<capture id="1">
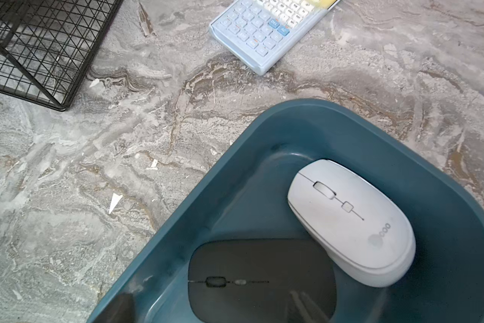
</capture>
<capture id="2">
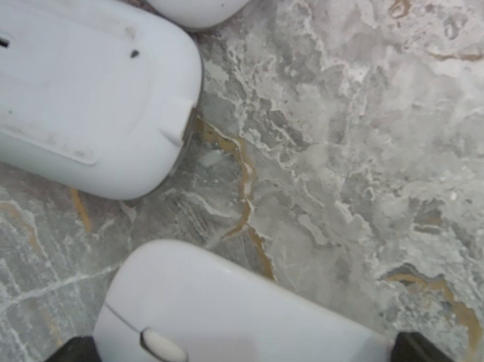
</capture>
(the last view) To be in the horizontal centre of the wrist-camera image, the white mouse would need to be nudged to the right.
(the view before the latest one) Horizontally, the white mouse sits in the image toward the right.
